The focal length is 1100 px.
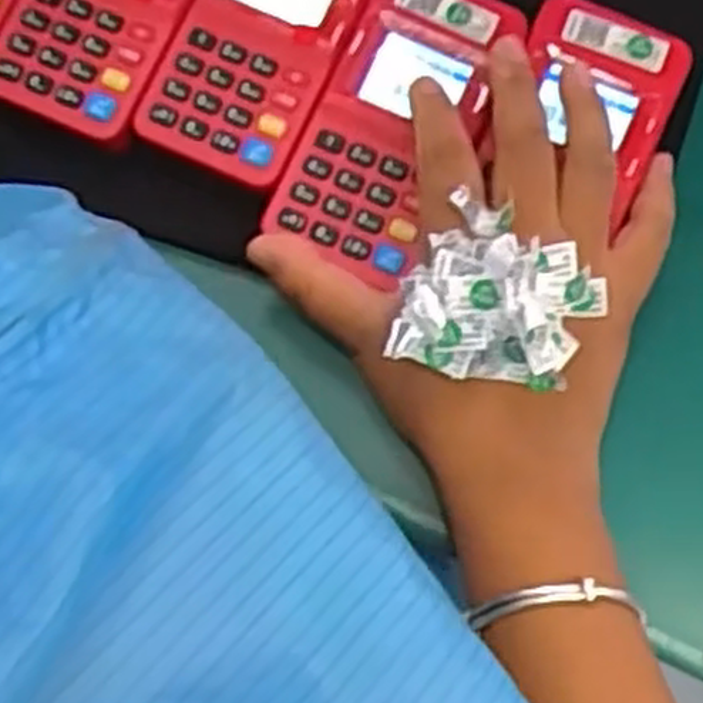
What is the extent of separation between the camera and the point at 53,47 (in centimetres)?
42.4

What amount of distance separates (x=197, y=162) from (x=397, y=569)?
193 millimetres

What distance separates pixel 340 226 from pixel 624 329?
0.358 ft

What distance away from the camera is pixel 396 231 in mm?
401

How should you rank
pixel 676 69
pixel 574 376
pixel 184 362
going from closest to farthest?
pixel 184 362, pixel 574 376, pixel 676 69

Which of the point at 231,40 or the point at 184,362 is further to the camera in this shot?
the point at 231,40

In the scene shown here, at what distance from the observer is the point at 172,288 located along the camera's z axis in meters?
0.318

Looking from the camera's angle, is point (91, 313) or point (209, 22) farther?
point (209, 22)

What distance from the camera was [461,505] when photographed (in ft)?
1.233

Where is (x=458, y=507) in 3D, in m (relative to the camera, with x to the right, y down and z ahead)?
(0.037, 0.054, 0.377)

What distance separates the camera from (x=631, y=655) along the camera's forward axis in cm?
35.0

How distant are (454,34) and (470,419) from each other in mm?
147

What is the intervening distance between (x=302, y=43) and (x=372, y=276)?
0.308 feet

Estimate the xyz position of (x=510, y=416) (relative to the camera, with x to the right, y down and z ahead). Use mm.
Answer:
(54, 22, 372)

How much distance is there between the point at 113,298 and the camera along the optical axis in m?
0.304

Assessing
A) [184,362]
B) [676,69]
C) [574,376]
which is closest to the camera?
[184,362]

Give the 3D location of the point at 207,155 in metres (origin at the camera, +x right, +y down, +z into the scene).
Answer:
(-0.054, -0.073, 0.414)

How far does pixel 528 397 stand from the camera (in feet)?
1.216

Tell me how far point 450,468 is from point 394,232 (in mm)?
89

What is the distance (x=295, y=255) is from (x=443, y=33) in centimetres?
10.3

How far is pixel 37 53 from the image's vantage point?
42.4cm

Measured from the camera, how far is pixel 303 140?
40.8 cm
